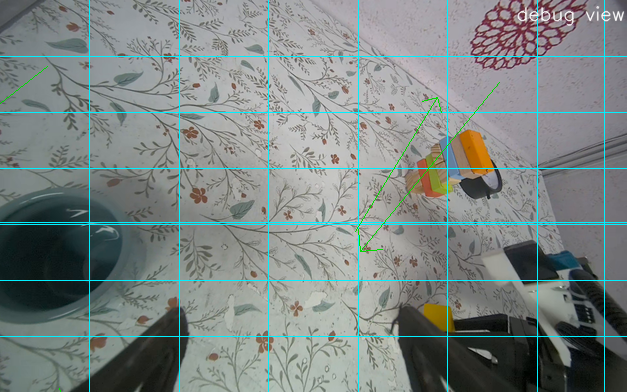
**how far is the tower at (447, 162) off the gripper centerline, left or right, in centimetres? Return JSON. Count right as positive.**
{"right_cm": 23.8}

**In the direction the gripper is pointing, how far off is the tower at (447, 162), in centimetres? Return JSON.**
{"estimate_cm": 25.8}

